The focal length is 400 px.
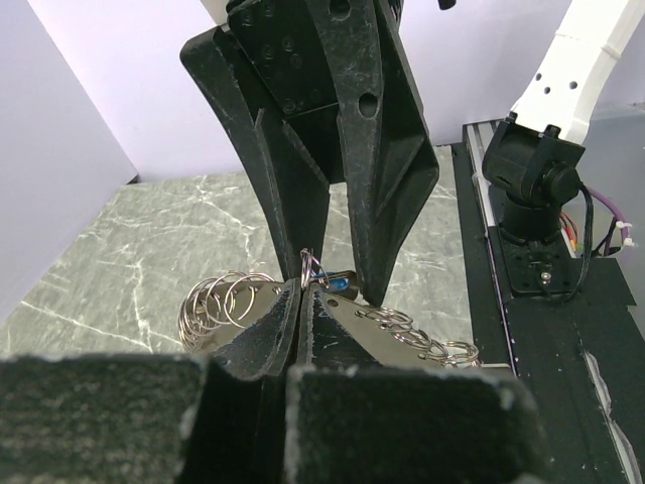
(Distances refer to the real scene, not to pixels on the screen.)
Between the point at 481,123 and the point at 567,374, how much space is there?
0.48 metres

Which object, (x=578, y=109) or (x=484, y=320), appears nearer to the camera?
(x=578, y=109)

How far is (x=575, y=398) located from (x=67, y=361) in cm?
41.7

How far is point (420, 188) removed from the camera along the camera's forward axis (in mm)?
188

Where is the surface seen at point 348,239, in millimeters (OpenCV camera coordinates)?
(39, -7, 571)

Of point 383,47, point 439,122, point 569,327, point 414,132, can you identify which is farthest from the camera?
point 439,122

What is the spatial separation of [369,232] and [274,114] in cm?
6.7

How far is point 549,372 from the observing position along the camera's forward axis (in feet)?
1.21

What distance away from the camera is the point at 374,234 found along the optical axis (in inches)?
6.16

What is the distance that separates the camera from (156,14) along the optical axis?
0.66 m

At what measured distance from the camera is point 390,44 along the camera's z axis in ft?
0.48

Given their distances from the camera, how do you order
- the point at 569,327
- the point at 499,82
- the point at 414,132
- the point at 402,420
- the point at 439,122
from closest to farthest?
1. the point at 402,420
2. the point at 414,132
3. the point at 569,327
4. the point at 499,82
5. the point at 439,122

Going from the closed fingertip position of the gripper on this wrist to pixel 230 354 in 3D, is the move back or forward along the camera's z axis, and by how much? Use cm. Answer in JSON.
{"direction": "back", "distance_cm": 6.9}

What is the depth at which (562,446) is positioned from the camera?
1.061 ft

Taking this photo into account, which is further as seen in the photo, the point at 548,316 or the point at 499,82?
the point at 499,82

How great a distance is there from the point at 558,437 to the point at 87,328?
592 millimetres

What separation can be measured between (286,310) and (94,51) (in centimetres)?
82.2

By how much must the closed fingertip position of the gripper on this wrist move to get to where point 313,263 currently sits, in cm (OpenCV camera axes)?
(0.3, -1.0, 1.8)

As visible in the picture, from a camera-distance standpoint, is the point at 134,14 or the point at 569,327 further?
the point at 134,14

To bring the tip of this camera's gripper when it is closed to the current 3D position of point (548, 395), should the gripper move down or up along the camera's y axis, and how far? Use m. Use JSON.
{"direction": "down", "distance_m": 0.119}

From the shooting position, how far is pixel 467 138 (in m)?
0.69

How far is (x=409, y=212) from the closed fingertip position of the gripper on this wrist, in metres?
0.07

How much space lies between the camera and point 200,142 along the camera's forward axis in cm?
82.4

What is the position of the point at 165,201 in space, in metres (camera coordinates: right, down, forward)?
(-0.308, -0.086, 0.781)

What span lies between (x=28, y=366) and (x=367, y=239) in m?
0.13

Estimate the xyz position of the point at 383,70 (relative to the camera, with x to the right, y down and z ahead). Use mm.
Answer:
(24, -68, 153)

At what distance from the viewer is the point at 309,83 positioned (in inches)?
6.29
